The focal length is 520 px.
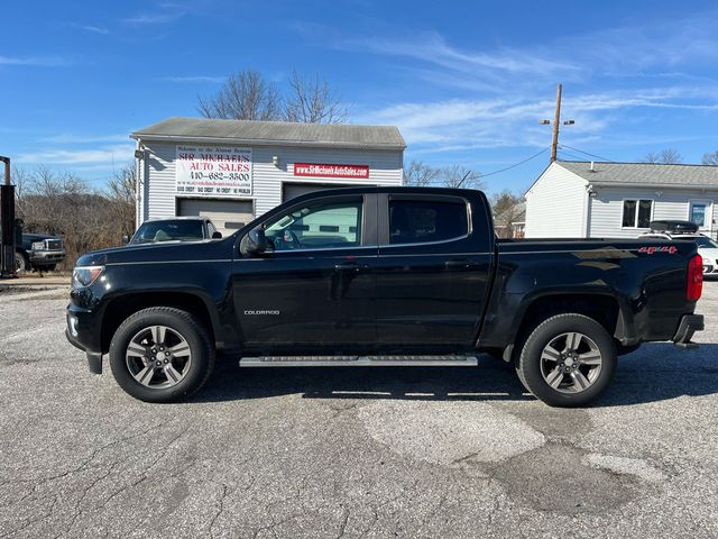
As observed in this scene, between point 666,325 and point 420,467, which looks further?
point 666,325

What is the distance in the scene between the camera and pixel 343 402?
4.71m

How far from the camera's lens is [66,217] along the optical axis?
67.7ft

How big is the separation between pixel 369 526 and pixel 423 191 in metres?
2.94

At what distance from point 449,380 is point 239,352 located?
86.9 inches

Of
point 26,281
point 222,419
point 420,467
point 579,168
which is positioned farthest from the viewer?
point 579,168

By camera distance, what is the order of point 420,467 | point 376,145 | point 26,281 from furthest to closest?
point 376,145
point 26,281
point 420,467

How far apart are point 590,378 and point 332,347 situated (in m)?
2.30

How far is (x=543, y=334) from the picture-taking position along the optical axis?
15.0 feet

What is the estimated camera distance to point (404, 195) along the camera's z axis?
4758mm

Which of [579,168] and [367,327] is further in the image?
[579,168]

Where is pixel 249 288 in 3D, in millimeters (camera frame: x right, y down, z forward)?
(-943, 160, 4488)

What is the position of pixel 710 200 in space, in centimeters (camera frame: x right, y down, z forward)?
(1608, -315, 2380)

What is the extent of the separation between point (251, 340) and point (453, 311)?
5.88 ft

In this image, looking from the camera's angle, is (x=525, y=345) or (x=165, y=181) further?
(x=165, y=181)

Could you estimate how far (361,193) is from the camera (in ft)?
15.6

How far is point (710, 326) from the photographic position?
341 inches

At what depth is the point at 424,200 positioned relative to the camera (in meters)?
4.76

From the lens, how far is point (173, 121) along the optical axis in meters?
21.2

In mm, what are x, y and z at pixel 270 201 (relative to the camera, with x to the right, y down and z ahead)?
(-3121, -2406, 18453)

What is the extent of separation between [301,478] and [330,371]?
2405 mm

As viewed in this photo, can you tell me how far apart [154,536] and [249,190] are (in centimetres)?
1652

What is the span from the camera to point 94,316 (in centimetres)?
450
